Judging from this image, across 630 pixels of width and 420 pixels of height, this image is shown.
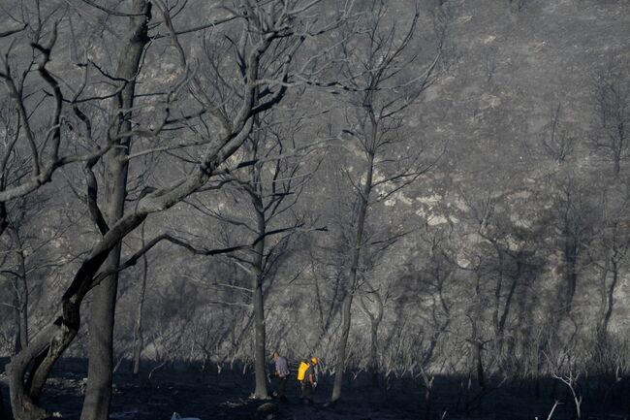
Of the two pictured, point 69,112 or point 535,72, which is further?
point 535,72

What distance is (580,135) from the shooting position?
34062mm

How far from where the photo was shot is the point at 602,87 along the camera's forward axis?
35938mm

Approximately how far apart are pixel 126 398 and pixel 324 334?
1280 cm

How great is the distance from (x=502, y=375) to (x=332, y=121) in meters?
20.0

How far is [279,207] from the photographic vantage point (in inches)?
1364

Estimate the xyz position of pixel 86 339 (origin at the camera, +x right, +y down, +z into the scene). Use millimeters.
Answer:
(-10226, 5819, 28281)

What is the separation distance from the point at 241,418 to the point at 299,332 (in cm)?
1395

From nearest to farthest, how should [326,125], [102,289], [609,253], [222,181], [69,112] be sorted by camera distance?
[222,181] → [102,289] → [609,253] → [69,112] → [326,125]

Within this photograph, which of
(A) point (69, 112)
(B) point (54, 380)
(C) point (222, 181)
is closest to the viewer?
(C) point (222, 181)

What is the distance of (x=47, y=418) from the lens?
629 cm

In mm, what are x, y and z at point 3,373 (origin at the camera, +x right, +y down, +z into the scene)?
(-8708, 4578, 17641)

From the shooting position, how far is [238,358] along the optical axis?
26.8 m

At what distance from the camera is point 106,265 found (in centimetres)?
822

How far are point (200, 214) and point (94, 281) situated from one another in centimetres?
2886

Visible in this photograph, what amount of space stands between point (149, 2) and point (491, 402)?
55.3 ft

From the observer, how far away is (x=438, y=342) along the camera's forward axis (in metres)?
26.4

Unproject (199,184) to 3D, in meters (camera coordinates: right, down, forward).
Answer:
(-1.05, -0.23, 5.70)

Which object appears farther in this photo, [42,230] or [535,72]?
[535,72]

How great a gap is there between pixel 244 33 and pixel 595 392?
1992 centimetres

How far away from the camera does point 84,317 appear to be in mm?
29250

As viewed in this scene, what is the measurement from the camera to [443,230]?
30.7 meters

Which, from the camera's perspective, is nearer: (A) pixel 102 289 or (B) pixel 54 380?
(A) pixel 102 289
